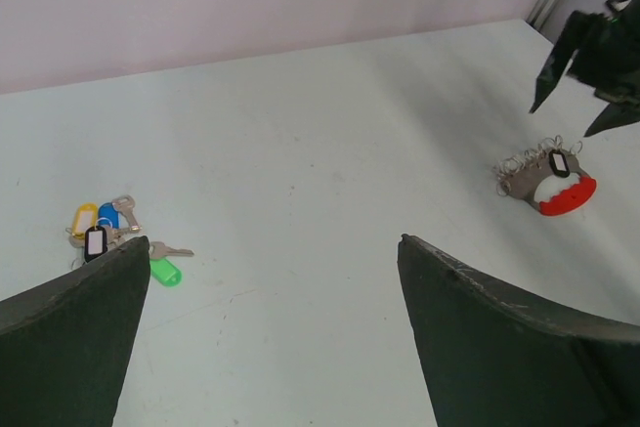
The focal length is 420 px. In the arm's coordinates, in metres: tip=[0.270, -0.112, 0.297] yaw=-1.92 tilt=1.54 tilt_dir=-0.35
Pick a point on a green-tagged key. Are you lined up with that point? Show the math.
Green-tagged key: pixel (164, 271)
Where the gripper would land if it went straight down: (251, 413)
Error right in the picture ≈ -0.096 m
Error up in the picture ≈ 0.135 m
Picture right, in the arm's axes = (cos(yaw), sin(yaw)) = (cos(-1.92), sin(-1.92)) = (-0.342, -0.940)
Picture up, in the arm's axes = (-sin(yaw), cos(yaw)) = (0.940, -0.342)
Move = error right * picture right + error up * picture up = -0.096 * (-0.342, -0.940) + 0.135 * (0.940, -0.342) = (0.160, 0.044) m
New position = tip + move = (0.270, -0.112) + (0.160, 0.044) = (0.430, -0.068) m
Length of the move = sqrt(0.160^2 + 0.044^2) = 0.166 m
Lined up (within 0.02 m)? 0.166 >= 0.02, so no
